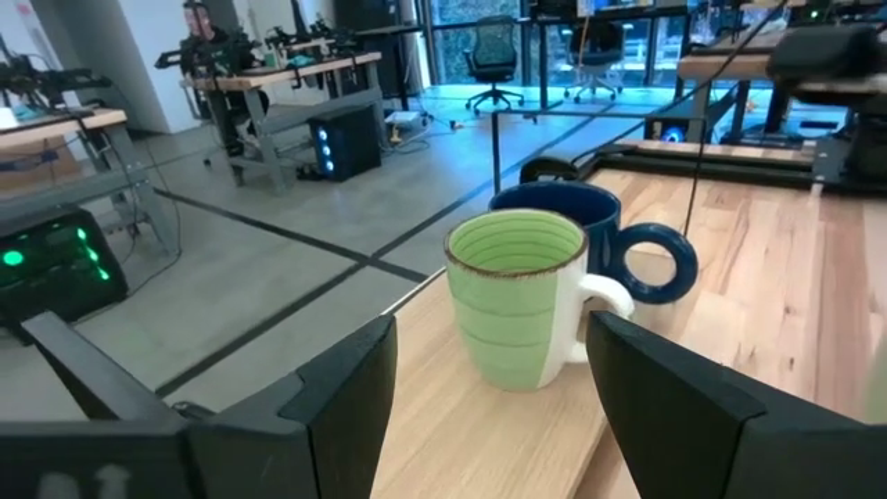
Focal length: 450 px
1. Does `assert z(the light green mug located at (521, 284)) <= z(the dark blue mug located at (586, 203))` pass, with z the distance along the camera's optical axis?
yes
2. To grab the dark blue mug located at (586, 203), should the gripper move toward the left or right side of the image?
right
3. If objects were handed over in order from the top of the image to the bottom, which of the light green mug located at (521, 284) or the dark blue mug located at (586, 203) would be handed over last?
the light green mug
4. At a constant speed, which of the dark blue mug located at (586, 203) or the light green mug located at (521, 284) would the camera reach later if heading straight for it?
the dark blue mug
